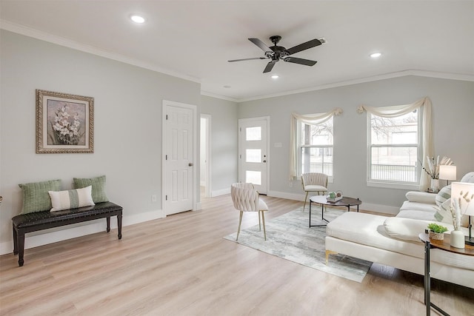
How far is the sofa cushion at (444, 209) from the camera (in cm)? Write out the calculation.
Opposite edges: (448, 198), (448, 224)
Actual span ~ 25.3 cm
Apparent span = 224 - 198 = 26 px
Focal length ~ 250 px
Distance = focal length * actual span / apparent span = 250 * 25.3 / 26 = 243.3 cm
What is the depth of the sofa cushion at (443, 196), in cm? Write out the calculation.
Opposite edges: (450, 184), (437, 205)
Actual span ~ 32.3 cm
Apparent span = sqrt((450 - 437)**2 + (205 - 184)**2) = 25 px
Distance = focal length * actual span / apparent span = 250 * 32.3 / 25 = 323.0 cm
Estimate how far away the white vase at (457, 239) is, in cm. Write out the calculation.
Opposite edges: (458, 229), (458, 248)
Actual span ~ 13.8 cm
Apparent span = 248 - 229 = 19 px
Distance = focal length * actual span / apparent span = 250 * 13.8 / 19 = 181.6 cm
